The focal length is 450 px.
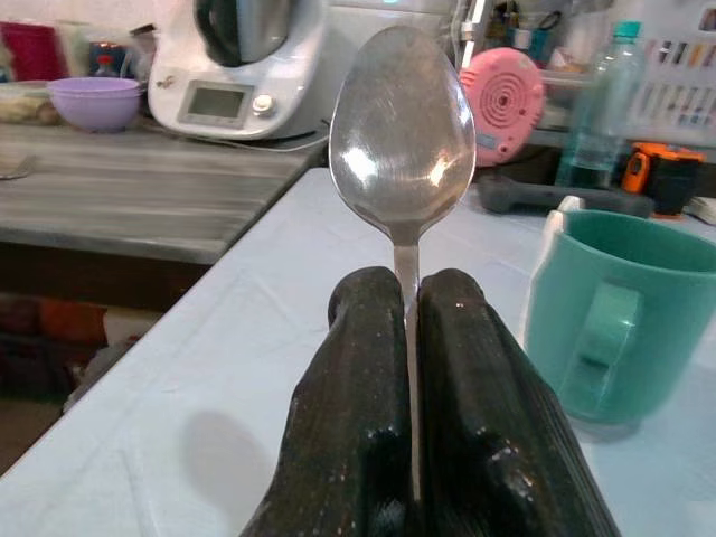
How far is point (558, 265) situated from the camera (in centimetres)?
21.0

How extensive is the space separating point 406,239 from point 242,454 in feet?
0.437

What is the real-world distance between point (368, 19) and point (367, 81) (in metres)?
0.930

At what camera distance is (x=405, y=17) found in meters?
0.932

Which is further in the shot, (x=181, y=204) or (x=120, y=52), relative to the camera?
(x=120, y=52)

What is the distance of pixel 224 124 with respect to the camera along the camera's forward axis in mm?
744

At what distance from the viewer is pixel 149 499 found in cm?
17.2

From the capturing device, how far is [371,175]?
12.4cm

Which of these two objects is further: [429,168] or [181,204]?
[181,204]

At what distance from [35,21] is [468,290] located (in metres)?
1.282

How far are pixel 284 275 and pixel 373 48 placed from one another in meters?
0.246

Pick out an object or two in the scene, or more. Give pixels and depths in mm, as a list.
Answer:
- spoon (404, 134): 123 mm

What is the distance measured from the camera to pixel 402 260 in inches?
4.53

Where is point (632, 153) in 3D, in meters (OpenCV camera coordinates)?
(0.365, -0.143, 0.604)

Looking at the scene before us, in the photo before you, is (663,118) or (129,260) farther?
(663,118)

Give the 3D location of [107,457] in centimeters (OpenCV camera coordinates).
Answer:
(-10.5, 8.2, 18.8)

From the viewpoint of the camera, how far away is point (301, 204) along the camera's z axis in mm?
527

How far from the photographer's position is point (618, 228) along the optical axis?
0.798 ft
